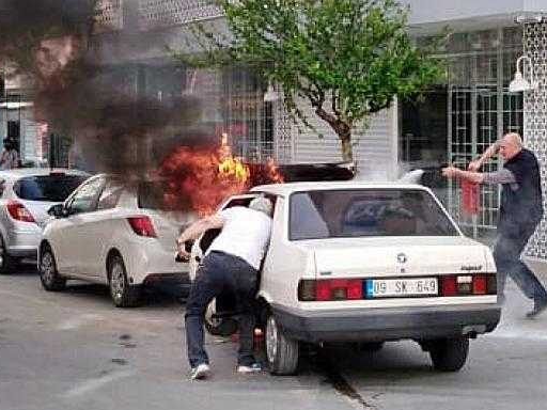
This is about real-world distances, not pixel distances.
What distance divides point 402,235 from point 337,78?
6.07 m

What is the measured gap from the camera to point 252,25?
15.0m

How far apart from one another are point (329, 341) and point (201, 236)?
2014mm

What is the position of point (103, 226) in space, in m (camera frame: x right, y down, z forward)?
(-1.88, 0.24, 12.97)

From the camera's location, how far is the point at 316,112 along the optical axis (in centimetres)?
1532

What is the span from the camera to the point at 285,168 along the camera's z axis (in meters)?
11.9

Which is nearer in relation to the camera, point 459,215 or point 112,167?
point 112,167

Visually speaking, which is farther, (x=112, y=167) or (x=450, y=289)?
(x=112, y=167)

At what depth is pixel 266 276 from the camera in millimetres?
8691

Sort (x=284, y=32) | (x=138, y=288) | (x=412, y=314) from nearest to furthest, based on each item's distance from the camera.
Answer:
(x=412, y=314) < (x=138, y=288) < (x=284, y=32)

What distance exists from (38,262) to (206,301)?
6500mm

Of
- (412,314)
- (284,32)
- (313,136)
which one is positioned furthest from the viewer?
(313,136)

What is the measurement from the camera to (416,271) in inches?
323

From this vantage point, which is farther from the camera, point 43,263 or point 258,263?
point 43,263

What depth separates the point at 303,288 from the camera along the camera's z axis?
8048 millimetres

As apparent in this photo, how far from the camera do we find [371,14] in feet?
47.8

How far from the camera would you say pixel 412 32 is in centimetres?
1659

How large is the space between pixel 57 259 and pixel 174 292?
1.51m

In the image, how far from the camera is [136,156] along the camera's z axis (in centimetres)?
1352

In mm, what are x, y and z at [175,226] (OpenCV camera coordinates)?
(-1019, 227, 12268)

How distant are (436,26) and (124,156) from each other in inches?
197

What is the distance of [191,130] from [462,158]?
4602 mm

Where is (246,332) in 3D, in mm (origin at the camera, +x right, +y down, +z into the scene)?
(-203, 952, 8815)
